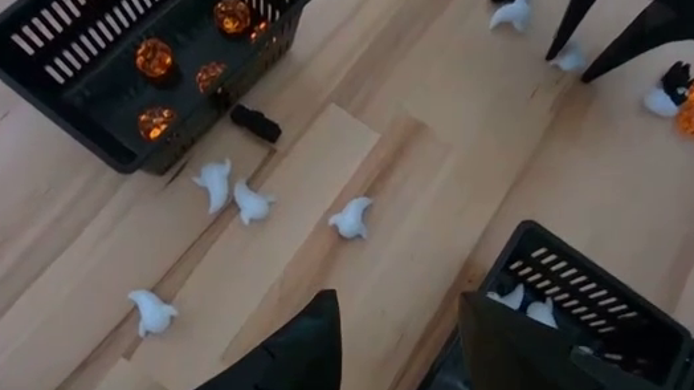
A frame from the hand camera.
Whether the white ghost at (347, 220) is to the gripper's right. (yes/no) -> no
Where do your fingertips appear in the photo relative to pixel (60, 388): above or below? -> above
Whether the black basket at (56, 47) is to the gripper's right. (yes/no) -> no
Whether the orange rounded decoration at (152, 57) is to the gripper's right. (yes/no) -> no
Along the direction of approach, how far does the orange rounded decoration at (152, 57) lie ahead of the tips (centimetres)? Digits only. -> 19.8
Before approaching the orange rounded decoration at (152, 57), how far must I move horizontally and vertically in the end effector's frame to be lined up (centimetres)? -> left 15.0; up 7.1
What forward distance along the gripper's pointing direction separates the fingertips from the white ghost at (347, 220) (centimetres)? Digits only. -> 15.8
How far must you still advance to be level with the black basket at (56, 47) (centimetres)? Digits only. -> 17.8
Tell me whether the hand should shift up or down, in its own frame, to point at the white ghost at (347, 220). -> down
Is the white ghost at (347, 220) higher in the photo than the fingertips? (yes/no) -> yes
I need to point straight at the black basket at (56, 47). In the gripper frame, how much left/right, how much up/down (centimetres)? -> left 19.7; up 7.6
